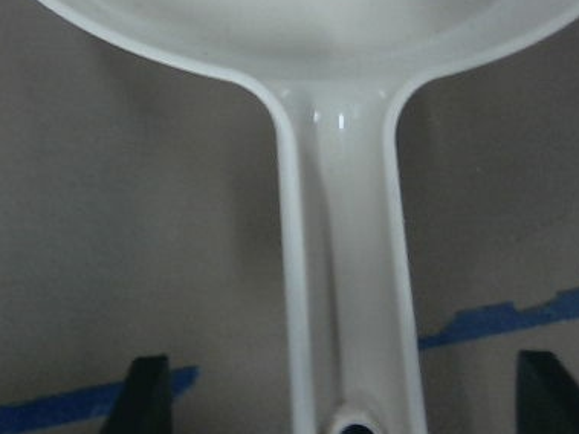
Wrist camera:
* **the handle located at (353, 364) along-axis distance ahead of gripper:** 6 mm
